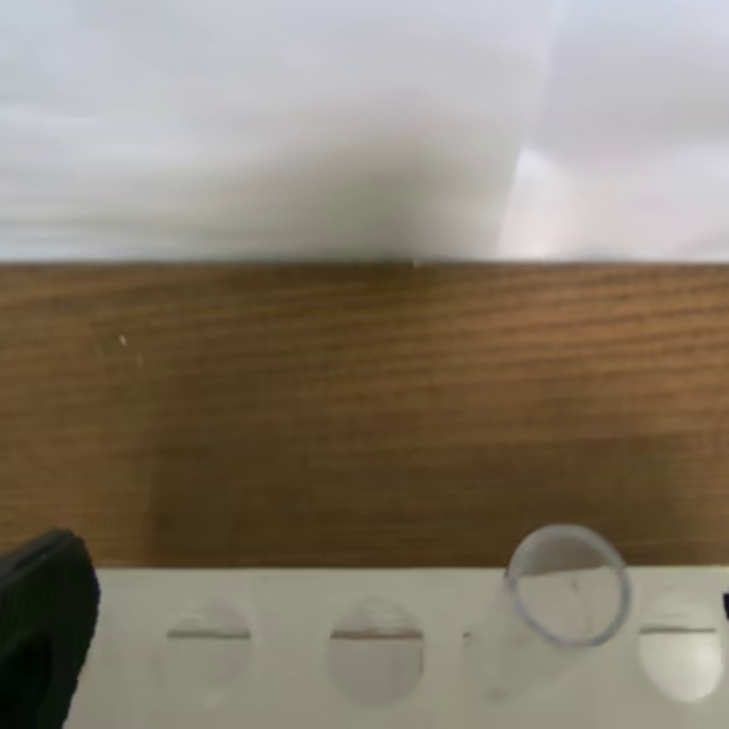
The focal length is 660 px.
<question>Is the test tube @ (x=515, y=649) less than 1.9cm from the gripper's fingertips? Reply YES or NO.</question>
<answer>NO</answer>
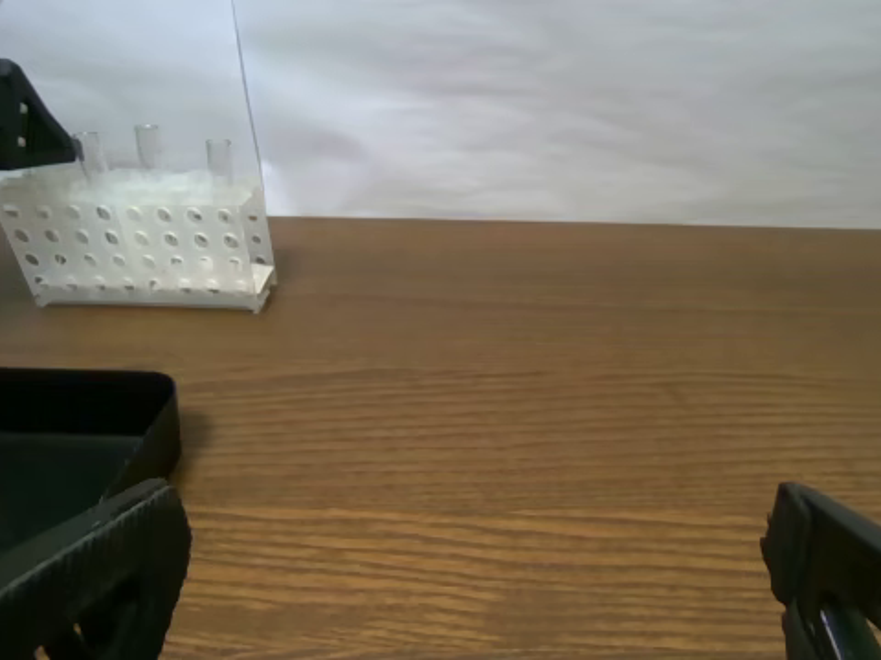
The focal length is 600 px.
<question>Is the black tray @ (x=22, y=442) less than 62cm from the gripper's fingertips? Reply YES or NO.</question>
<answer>YES</answer>
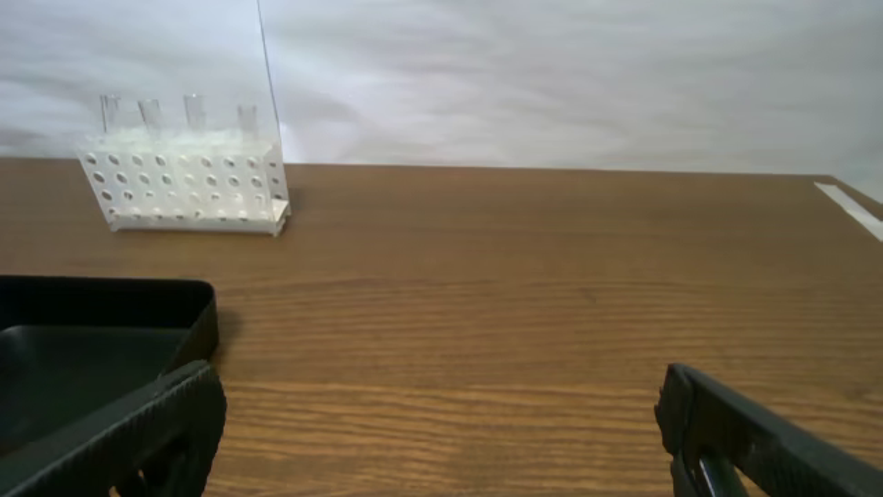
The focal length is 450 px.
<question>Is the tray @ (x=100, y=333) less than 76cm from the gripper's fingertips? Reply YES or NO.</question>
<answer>YES</answer>
